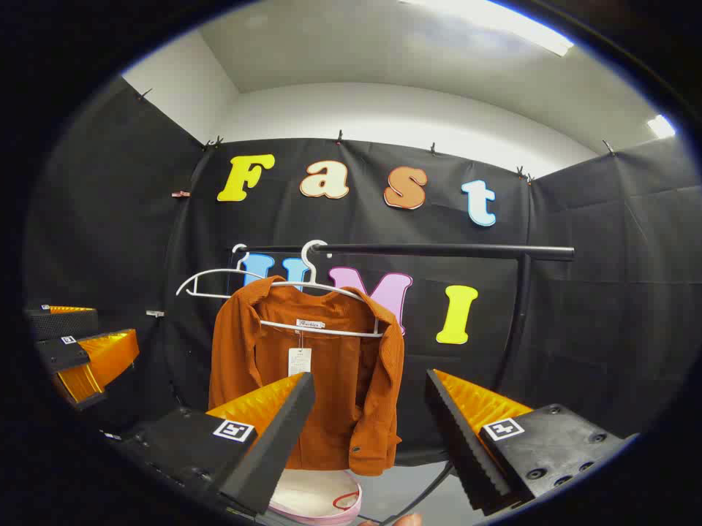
The distance from the camera to the spot at pixel (341, 257) comes out to 94.8 cm.
The estimated depth of the spot at pixel (307, 224) from the camera is 99.1 cm.
Measured from the camera, the spot at pixel (409, 193) is 101.3 cm away.
The distance between the lens and the spot at pixel (533, 332) is 79.0 cm.
Of the spot at pixel (335, 132) and the spot at pixel (270, 394), the one nearer the lens is the spot at pixel (270, 394).
